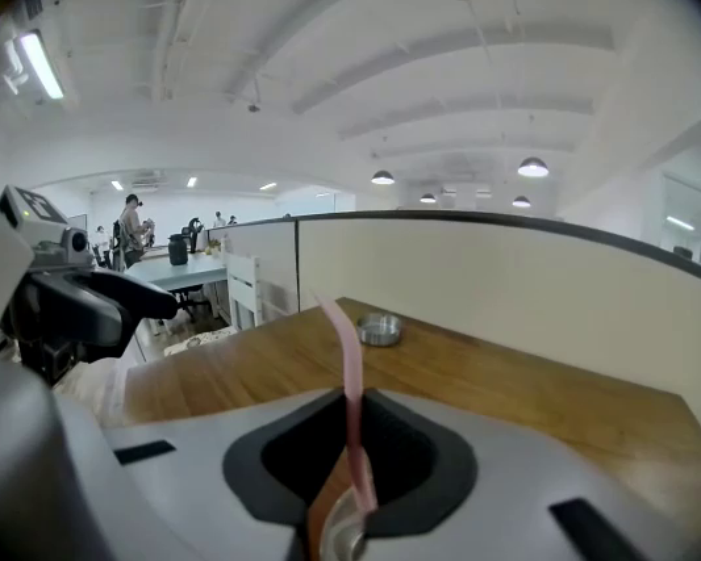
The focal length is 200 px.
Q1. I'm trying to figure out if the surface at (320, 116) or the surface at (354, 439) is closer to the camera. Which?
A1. The surface at (354, 439)

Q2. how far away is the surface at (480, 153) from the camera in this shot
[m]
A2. 3.799 meters

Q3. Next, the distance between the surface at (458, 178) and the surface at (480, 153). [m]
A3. 1.124 meters

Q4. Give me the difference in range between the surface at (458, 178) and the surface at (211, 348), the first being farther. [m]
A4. 4.572 meters

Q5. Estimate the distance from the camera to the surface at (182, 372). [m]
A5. 0.262 meters

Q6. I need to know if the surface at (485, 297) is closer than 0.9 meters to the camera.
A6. Yep

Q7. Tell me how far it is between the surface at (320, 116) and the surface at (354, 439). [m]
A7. 5.064 meters

